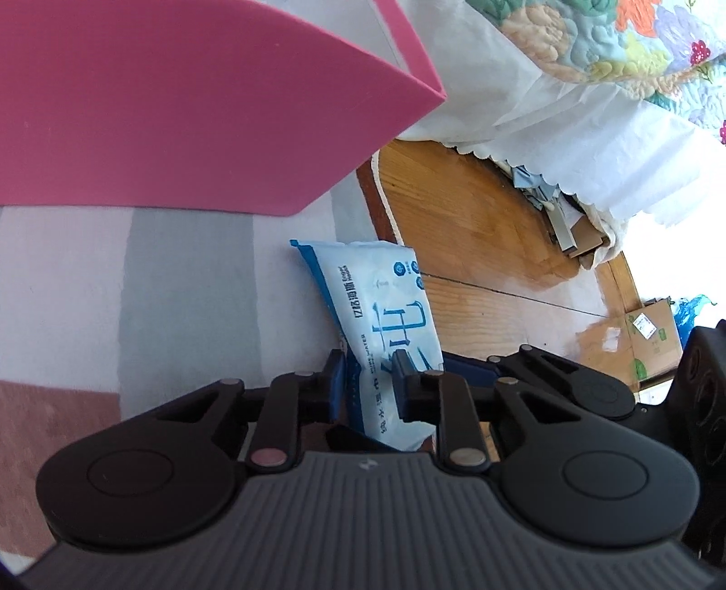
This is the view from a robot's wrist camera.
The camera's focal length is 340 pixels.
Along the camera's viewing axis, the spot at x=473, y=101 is 0.28 metres out.
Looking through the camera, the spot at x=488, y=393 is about 0.10 metres away.
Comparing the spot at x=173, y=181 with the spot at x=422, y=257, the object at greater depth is the spot at x=422, y=257.
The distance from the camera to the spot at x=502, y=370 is 0.18 metres.
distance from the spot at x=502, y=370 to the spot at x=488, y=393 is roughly 0.09 metres
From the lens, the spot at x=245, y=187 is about 0.14 metres away.
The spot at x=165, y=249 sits 0.13 metres from the camera.
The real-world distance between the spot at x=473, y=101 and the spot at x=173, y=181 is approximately 0.28 metres.
